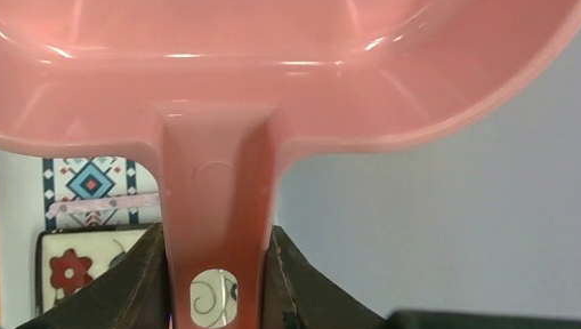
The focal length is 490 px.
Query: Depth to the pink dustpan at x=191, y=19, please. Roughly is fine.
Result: Depth: 4 in.
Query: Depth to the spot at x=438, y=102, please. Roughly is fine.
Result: Depth: 4 in.
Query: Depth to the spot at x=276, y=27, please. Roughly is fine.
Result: Depth: 5 in.
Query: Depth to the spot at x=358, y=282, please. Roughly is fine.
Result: Depth: 19 in.
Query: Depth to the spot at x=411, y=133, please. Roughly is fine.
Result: Depth: 4 in.
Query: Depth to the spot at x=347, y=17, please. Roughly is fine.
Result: Depth: 5 in.
